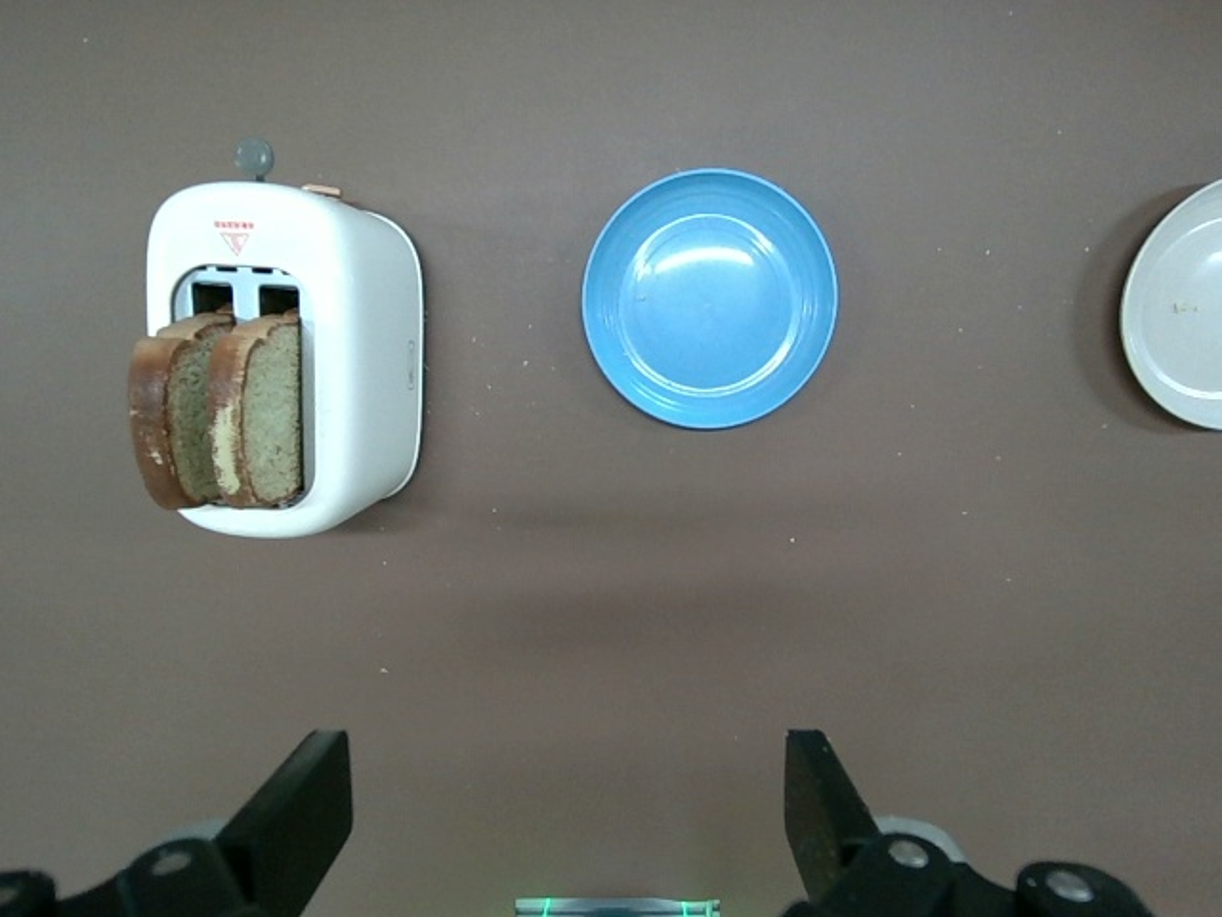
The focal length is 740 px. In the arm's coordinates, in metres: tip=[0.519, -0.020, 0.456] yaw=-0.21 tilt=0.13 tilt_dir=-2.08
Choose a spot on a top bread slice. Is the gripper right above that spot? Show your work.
Top bread slice: pixel (167, 373)
Going straight down, the gripper lands at: (626, 425)
Gap right in the picture ~ -0.235 m
Gap up in the picture ~ 0.067 m
Picture right, in the arm's axes = (cos(yaw), sin(yaw)) = (cos(-0.21), sin(-0.21)) = (0.978, -0.208)
Picture up, in the arm's axes = (-sin(yaw), cos(yaw)) = (0.208, 0.978)
Move = gap right * picture right + gap up * picture up = -0.235 * (0.978, -0.208) + 0.067 * (0.208, 0.978) = (-0.216, 0.114) m
New position = tip + move = (0.519, -0.020) + (-0.216, 0.114) = (0.303, 0.094) m
Length of the move = sqrt((-0.216)**2 + 0.114**2) = 0.244 m
Lined up (within 0.02 m)? 0.244 >= 0.02, so no
